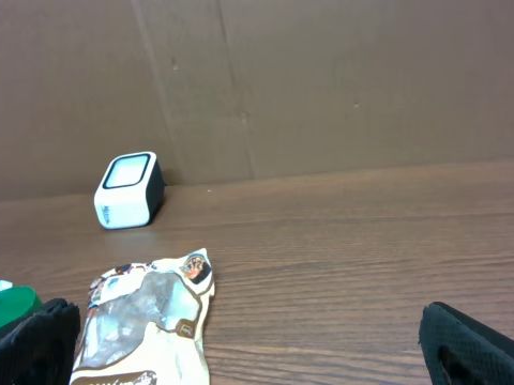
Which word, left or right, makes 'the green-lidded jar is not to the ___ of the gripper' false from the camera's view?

Left.

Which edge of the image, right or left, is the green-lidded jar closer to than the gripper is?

Left.

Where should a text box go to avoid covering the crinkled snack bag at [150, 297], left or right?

Right.

